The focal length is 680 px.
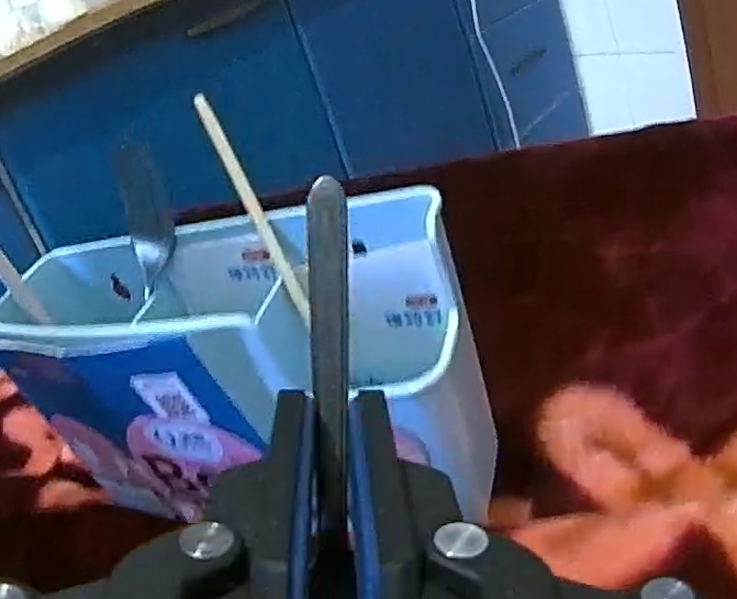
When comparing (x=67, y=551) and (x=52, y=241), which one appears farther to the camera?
(x=52, y=241)

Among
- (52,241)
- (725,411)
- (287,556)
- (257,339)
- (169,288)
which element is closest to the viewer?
(287,556)

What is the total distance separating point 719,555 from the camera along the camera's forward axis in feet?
0.602

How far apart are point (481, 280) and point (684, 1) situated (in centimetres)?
117.8

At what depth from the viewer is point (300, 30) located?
92.5 centimetres

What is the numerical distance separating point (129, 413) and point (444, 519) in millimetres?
166

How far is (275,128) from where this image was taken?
92.7cm

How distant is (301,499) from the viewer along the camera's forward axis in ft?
0.294

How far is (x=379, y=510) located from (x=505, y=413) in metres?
0.206

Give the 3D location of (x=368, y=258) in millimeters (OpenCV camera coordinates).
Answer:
(0, -15, 246)

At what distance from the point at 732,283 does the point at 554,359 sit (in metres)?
0.096

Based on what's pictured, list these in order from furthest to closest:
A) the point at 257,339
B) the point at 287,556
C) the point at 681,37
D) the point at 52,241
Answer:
the point at 681,37
the point at 52,241
the point at 257,339
the point at 287,556

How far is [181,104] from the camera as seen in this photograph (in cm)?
81.5

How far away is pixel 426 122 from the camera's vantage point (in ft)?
3.782

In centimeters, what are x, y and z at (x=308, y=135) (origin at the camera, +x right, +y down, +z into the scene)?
(-8.8, -24.1, 97.3)

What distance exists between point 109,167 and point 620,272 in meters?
0.635

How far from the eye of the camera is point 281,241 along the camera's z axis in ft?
0.826

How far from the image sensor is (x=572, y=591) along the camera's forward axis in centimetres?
7.8

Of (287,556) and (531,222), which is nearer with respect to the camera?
(287,556)

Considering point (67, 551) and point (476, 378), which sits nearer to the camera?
point (476, 378)

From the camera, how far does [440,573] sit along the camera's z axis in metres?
0.080

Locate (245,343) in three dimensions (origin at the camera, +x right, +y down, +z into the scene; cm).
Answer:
(-3.6, 1.3, 19.8)

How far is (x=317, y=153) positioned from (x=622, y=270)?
0.721 m
